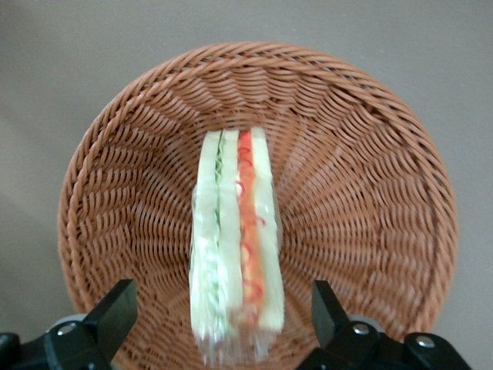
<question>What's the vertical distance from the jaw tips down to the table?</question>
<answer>I'd estimate 0.113 meters.</answer>
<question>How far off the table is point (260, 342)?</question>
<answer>It's 0.129 meters up.</answer>
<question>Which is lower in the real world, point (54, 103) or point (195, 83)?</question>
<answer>Point (54, 103) is lower.</answer>
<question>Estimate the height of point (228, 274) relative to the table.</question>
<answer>It's 0.119 meters up.</answer>
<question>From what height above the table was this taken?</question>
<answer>It's 0.265 meters up.</answer>
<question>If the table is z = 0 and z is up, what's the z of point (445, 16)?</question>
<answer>It's 0.000 meters up.</answer>
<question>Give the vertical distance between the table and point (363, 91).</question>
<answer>Its height is 0.053 meters.</answer>
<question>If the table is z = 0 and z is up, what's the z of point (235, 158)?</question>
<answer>It's 0.054 meters up.</answer>
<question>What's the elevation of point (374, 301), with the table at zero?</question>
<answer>Its height is 0.024 meters.</answer>
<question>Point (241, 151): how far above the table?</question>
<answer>It's 0.048 meters up.</answer>
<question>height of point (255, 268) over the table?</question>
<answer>Its height is 0.113 meters.</answer>
